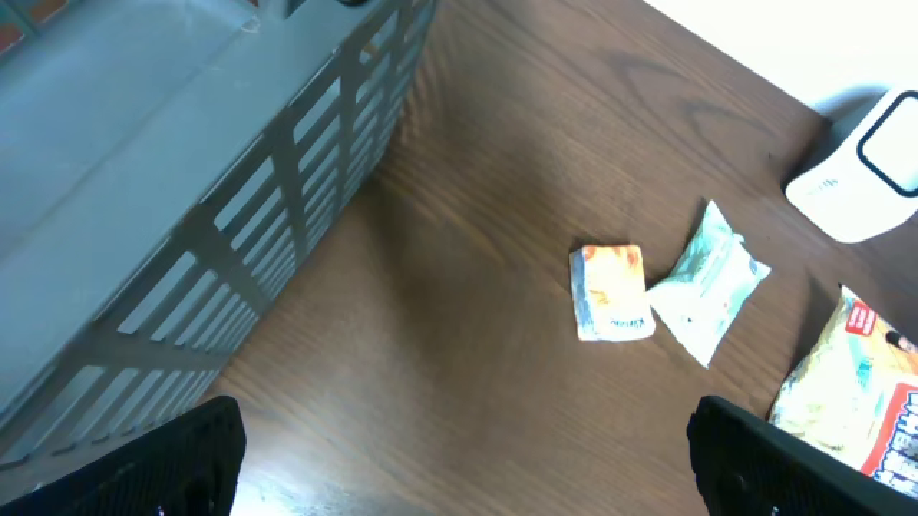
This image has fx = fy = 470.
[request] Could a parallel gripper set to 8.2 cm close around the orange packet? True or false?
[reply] true
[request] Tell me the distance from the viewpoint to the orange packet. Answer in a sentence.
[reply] The scene depth at the orange packet is 36.6 cm.
